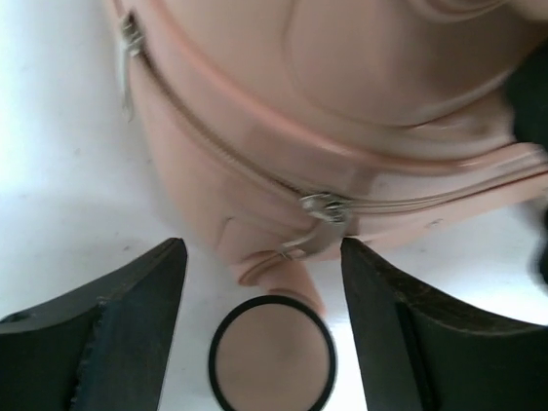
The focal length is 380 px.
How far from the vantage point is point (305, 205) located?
128mm

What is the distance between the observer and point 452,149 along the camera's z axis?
107mm

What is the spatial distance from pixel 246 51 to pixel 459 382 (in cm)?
8.4

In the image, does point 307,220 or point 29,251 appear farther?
point 29,251

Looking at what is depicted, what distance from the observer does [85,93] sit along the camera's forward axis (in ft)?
0.880

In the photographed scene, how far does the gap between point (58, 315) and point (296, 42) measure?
78mm

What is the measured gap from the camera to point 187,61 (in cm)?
10.5

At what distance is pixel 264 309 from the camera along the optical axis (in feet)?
0.495

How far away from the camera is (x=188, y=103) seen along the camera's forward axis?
119 mm

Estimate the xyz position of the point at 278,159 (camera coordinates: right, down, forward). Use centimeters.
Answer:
(0.1, -1.4, 11.4)

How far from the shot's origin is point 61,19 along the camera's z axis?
299 mm

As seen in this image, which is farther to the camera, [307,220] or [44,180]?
[44,180]

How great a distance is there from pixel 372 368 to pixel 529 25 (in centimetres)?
8.7

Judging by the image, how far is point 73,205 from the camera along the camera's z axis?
0.734 feet

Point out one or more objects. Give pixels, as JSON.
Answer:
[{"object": "black-rimmed caster wheel", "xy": [272, 359]}]

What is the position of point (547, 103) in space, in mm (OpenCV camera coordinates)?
(50, -18, 68)

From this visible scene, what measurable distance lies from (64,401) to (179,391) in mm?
136

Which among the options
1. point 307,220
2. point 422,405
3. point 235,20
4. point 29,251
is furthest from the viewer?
point 29,251
